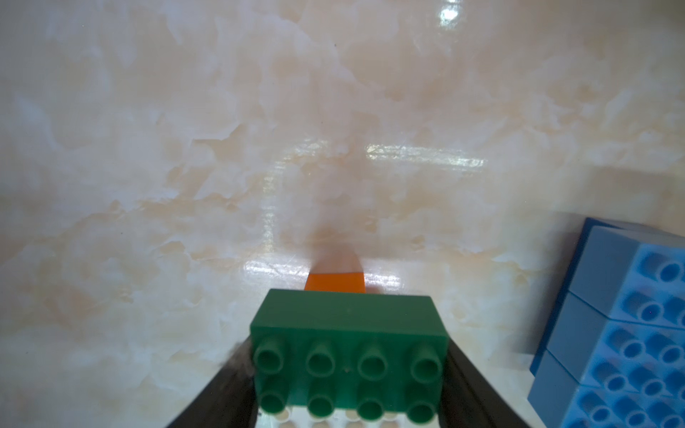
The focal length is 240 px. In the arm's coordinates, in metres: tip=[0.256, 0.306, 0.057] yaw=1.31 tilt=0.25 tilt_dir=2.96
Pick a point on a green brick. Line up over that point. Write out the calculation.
Green brick: at (348, 350)
Where the gripper would land: (344, 345)
Error right in the image ≈ 0.002 m
Error up in the image ≈ 0.017 m (measured in the arm's xy plane; from this camera angle, the point appears below the landing spot)
Image right, in the arm's axes = (cos(yaw), sin(yaw)) = (cos(1.31), sin(1.31)) = (0.258, 0.966)
Image up, in the arm's axes = (-sin(yaw), cos(yaw)) = (-0.966, 0.258)
Move = error right × image right + error up × image up = 0.002 × (0.258, 0.966) + 0.017 × (-0.966, 0.258) = (-0.016, 0.006) m
New position = tip + move = (0.256, 0.306) + (-0.016, 0.006) = (0.240, 0.312) m
Length of the move = √((-0.016)² + 0.006²) = 0.017 m
Already lined up (within 0.02 m)? 0.017 < 0.02, so yes
